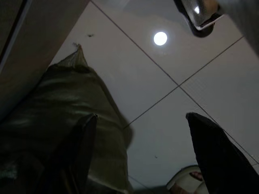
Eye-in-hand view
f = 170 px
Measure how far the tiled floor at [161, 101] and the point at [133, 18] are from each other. A string stretched from the tiled floor at [161, 101] to the point at [133, 18] would measure 32.6 cm.
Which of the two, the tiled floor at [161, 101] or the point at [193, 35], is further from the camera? Of the tiled floor at [161, 101] and the point at [193, 35], the one with the larger depth is the tiled floor at [161, 101].
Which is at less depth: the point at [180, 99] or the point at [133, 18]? The point at [180, 99] and the point at [133, 18] differ in depth, and the closer of them is the point at [133, 18].
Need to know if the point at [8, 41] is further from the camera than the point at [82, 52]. no
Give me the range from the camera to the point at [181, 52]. From the look of it, the point at [181, 52] is 55.0 cm from the camera.
